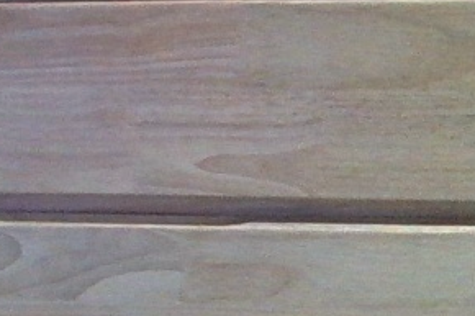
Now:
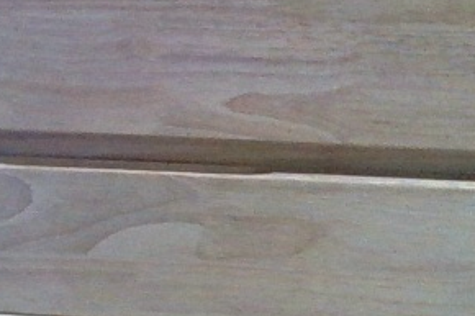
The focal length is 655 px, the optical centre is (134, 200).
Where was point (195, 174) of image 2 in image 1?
[173, 227]
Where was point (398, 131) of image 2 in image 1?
[362, 185]
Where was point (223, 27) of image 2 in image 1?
[191, 97]
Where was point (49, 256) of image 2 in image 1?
[41, 302]
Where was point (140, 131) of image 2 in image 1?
[119, 191]
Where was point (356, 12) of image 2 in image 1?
[315, 81]
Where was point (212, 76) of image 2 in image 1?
[183, 140]
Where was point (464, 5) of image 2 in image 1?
[416, 72]
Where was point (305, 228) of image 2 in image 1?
[280, 272]
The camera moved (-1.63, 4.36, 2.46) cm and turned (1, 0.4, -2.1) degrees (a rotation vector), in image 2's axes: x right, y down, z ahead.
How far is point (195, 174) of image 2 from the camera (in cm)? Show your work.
In image 1: (173, 227)
Lens distortion: small
Without the rotation = (173, 227) rotated by (-1, -0.4, 2.1) degrees = (167, 240)
Parallax in y = 240 - 174 = 66 px
Pixels from centre = 240 - 200 = 40 px
Depth = (focal length * move down - pixels from centre * move ahead) / parallax = (655 * 4.36 - 40 * 2.46) / 66 = (2855.8 - 98.4) / 66 = 2757.4 / 66 = 41.8 cm
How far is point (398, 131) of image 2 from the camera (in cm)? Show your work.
In image 1: (362, 185)
Lens distortion: small
Without the rotation = (362, 185) rotated by (-1, -0.4, 2.1) degrees = (357, 205)
Parallax in y = 205 - 131 = 74 px
Pixels from centre = 205 - 200 = 5 px
Depth = (focal length * move down - pixels from centre * move ahead) / parallax = (655 * 4.36 - 5 * 2.46) / 74 = (2855.8 - 12.3) / 74 = 2843.5 / 74 = 38.4 cm
